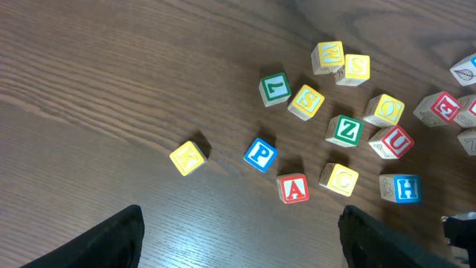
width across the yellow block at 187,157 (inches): 1.3
